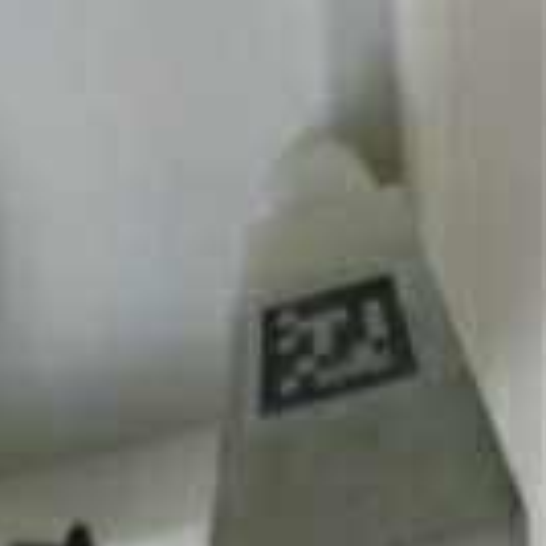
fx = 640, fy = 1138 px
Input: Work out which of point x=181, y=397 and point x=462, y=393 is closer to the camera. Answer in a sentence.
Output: Measured from the camera, the closer of point x=181, y=397 and point x=462, y=393 is point x=462, y=393.
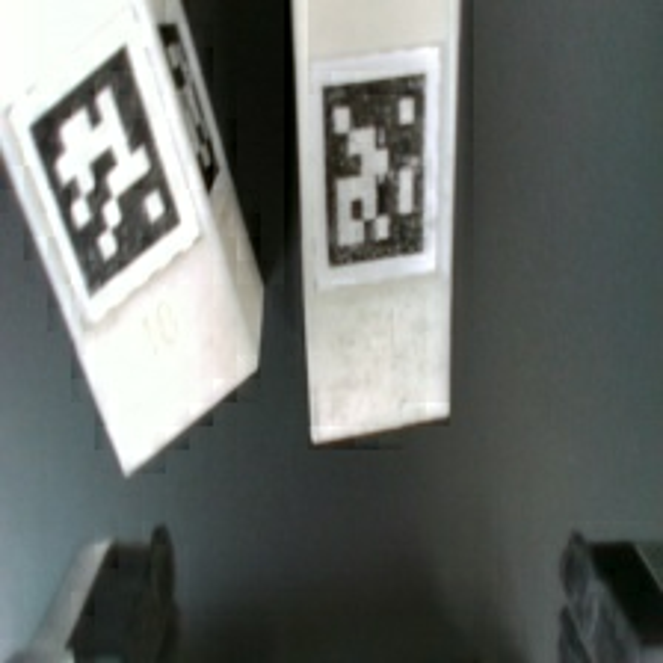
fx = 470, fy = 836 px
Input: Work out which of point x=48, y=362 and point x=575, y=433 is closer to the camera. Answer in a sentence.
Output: Measured from the camera, the closer of point x=48, y=362 and point x=575, y=433 is point x=48, y=362.
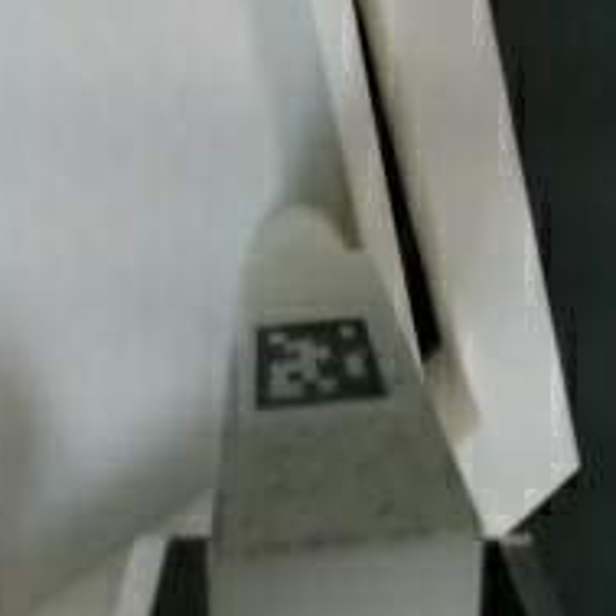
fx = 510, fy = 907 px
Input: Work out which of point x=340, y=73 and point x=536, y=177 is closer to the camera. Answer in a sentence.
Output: Measured from the camera, the closer of point x=340, y=73 and point x=536, y=177 is point x=340, y=73.
